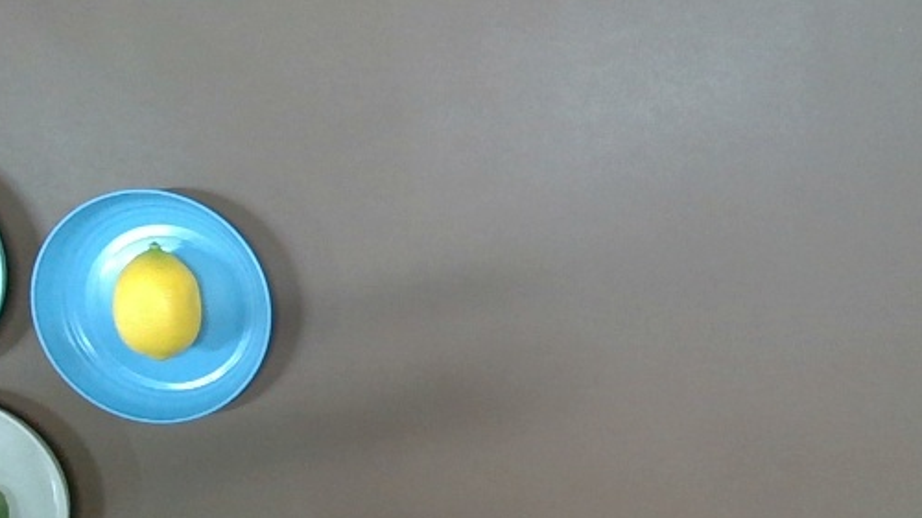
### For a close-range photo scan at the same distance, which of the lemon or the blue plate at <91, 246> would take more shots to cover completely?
the blue plate

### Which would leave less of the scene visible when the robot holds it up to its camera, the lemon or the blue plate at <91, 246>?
the blue plate

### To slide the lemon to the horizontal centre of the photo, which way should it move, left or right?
right

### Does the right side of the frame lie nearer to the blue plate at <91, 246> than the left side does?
no

